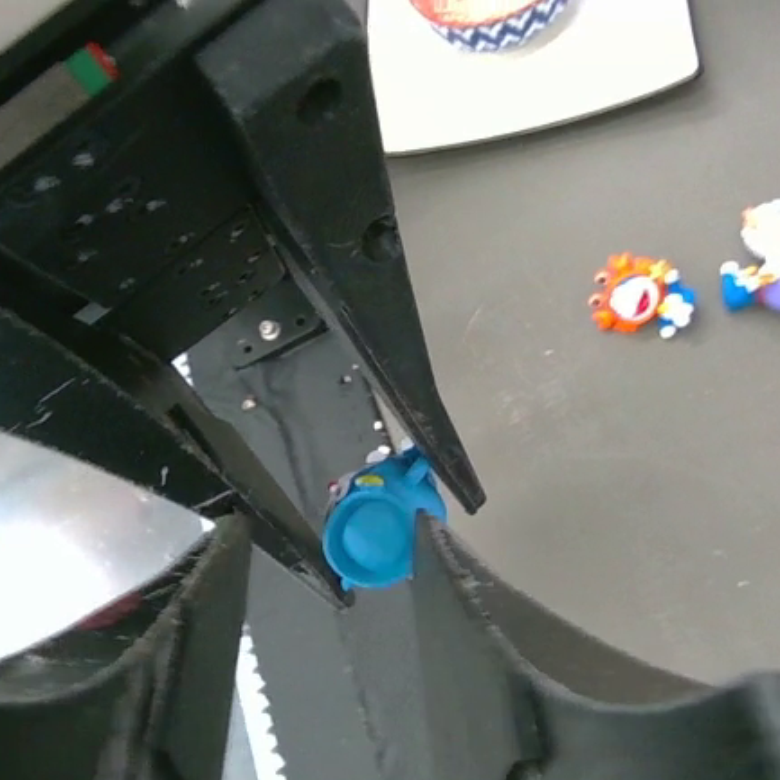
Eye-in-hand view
A grasp on the orange-headed toy requires a jaw opening of about 47 millimetres.
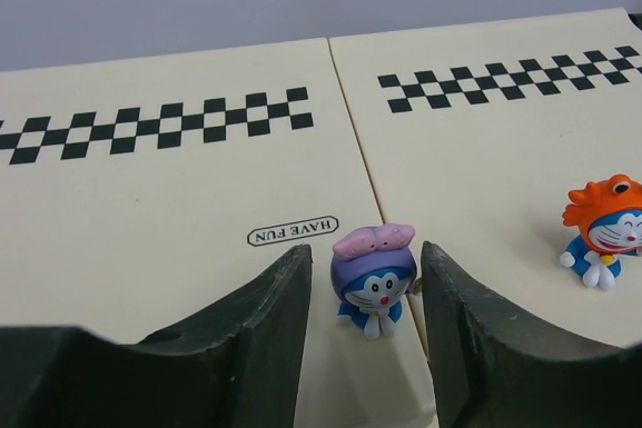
A grasp on the purple-headed toy requires a jaw opening of about 27 millimetres.
